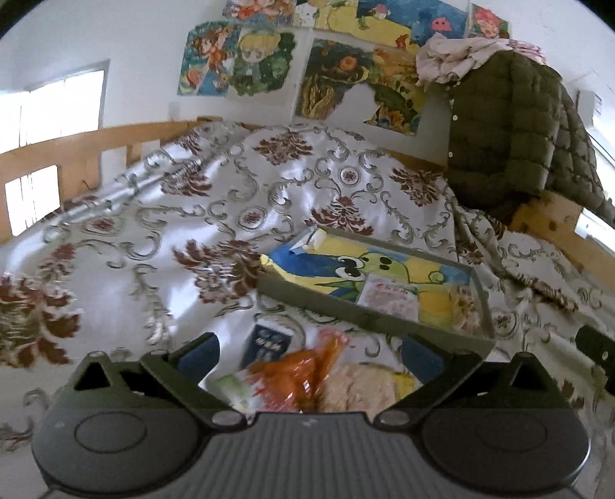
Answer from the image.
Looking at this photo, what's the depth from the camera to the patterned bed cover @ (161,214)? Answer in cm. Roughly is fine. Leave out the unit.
43
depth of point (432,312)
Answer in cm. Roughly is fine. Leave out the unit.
42
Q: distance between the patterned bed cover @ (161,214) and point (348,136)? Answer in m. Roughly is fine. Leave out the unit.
0.63
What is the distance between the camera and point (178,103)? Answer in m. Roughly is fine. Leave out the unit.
1.04
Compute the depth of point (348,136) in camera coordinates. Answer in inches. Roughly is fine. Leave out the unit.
33
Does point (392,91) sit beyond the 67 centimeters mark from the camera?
Yep
